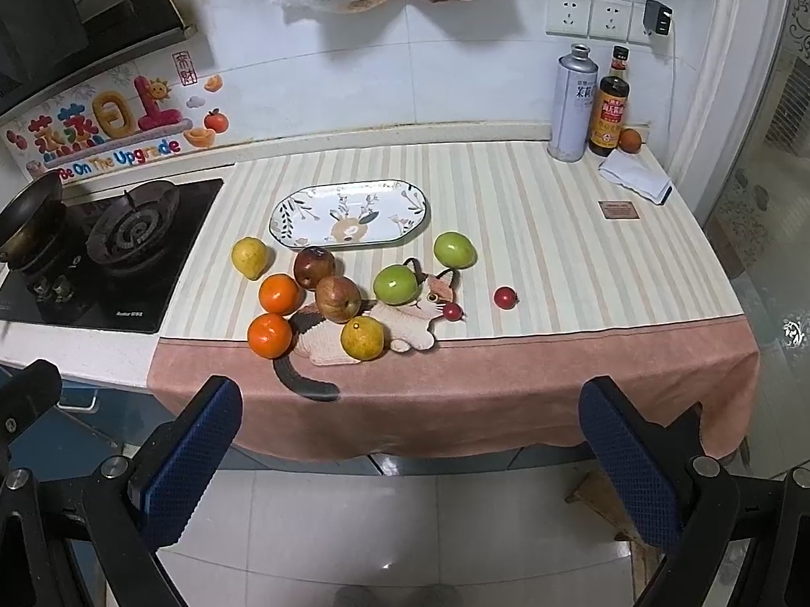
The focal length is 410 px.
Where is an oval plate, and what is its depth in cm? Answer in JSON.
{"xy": [350, 216], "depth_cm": 73.3}
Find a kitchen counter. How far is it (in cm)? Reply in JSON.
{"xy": [577, 237], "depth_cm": 66.7}
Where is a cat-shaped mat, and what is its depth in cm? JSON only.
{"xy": [413, 323], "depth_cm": 58.3}
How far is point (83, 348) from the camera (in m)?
0.580
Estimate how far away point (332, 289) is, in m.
0.558
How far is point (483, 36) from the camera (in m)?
0.691
